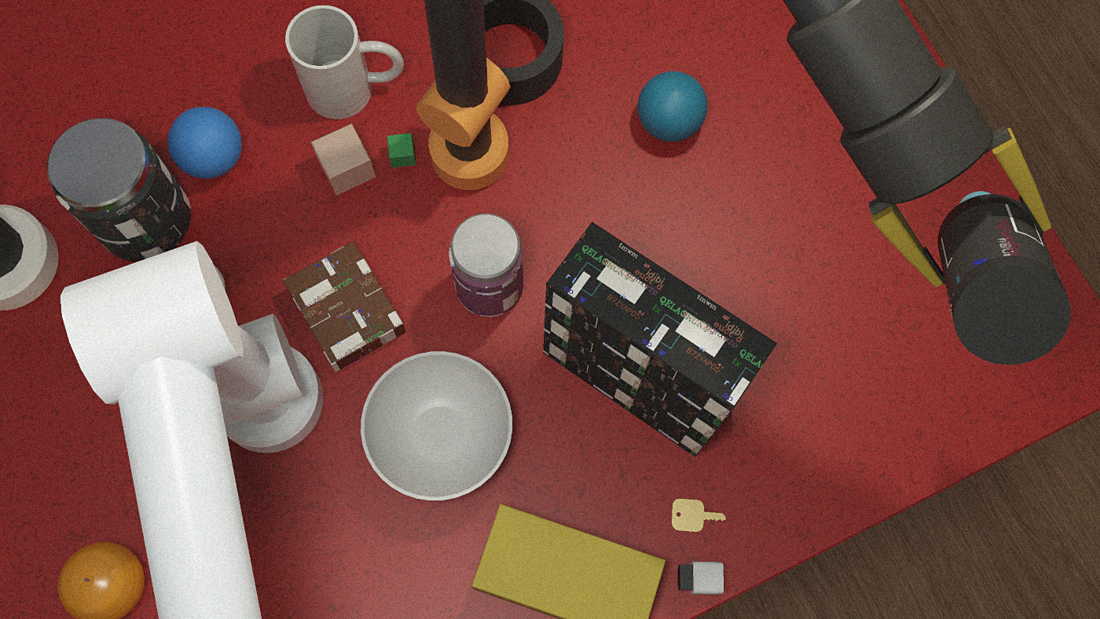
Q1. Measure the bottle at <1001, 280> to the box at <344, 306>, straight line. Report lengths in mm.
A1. 585 mm

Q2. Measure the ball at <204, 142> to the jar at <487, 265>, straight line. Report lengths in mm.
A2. 296 mm

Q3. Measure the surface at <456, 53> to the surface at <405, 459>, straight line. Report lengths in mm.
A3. 361 mm

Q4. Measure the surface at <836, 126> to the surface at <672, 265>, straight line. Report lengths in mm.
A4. 221 mm

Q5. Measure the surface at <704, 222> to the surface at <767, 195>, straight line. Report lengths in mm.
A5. 68 mm

